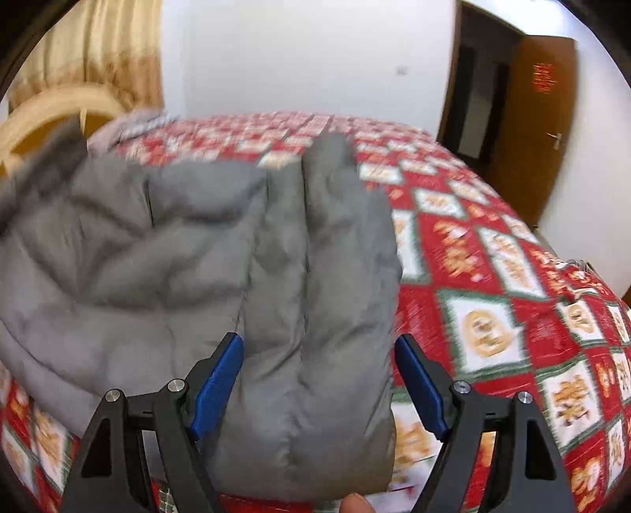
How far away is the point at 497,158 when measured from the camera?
1829mm

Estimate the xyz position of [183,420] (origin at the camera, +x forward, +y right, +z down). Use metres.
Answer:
(0.054, -0.039, 0.044)

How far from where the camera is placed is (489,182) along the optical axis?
205.1cm

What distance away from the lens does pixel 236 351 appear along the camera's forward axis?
0.098m

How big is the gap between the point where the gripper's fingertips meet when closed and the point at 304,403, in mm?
37

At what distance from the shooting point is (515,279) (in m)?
0.209

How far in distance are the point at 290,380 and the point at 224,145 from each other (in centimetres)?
57.6

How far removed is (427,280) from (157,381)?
0.217 metres

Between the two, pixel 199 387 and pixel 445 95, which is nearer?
pixel 199 387

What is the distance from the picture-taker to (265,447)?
0.284ft

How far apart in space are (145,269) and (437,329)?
21.0cm

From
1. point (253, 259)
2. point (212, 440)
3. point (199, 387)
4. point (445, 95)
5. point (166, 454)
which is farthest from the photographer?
point (445, 95)

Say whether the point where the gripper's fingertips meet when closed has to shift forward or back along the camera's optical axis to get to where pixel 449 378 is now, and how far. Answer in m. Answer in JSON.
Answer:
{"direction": "back", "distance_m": 0.057}

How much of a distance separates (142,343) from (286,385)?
0.306 feet

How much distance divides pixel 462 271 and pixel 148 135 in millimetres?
1282

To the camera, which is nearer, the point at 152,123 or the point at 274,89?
the point at 152,123

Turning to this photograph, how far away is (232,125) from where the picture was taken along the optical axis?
0.759 metres

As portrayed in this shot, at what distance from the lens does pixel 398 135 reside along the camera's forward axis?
0.701 meters

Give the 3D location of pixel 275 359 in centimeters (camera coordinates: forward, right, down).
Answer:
(11.8, -2.1, 4.5)

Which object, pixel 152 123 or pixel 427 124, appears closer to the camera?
pixel 152 123

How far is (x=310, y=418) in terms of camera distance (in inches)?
3.88

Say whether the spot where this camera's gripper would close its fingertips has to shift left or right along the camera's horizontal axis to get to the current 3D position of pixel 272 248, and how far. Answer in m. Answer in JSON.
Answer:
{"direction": "left", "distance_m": 0.032}

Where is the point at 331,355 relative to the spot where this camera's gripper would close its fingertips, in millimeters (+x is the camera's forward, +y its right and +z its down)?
(-12, 6, 6)

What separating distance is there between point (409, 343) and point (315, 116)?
1188mm

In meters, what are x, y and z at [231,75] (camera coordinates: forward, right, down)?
(1.560, -0.776, -1.769)

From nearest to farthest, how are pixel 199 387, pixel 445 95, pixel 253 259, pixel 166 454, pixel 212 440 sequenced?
pixel 166 454 < pixel 199 387 < pixel 212 440 < pixel 253 259 < pixel 445 95

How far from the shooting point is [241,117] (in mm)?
953
